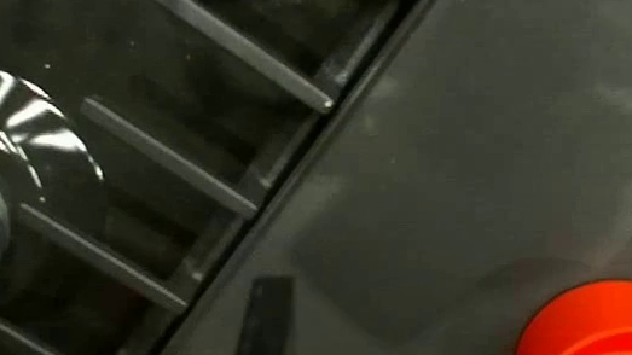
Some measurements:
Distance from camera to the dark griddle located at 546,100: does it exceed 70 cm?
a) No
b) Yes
a) No
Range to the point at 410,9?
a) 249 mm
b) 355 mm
b) 355 mm
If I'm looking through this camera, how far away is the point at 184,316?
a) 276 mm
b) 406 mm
b) 406 mm
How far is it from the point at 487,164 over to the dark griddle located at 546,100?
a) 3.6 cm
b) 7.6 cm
a) 3.6 cm
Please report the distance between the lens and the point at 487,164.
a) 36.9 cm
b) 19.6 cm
a) 36.9 cm
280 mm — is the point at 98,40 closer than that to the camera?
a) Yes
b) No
b) No
